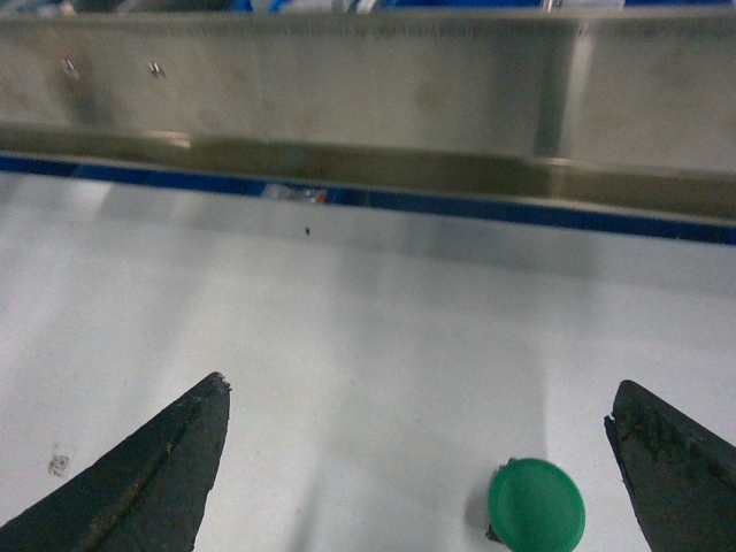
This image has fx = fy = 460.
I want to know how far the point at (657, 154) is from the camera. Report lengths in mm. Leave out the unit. 211
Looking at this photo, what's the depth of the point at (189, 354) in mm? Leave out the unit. 326
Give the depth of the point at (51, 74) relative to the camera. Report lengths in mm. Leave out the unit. 264
